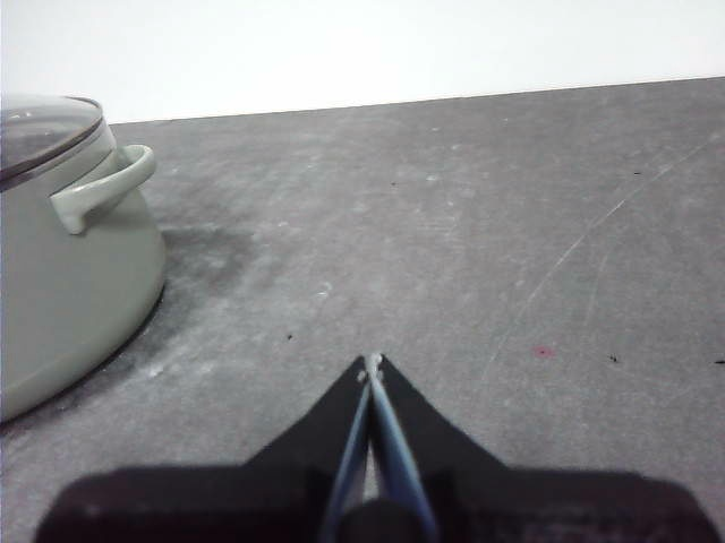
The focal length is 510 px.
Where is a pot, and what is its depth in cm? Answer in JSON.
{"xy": [84, 255], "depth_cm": 29.2}
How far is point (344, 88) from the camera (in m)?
0.771
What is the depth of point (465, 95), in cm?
74.0
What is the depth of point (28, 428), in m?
0.301
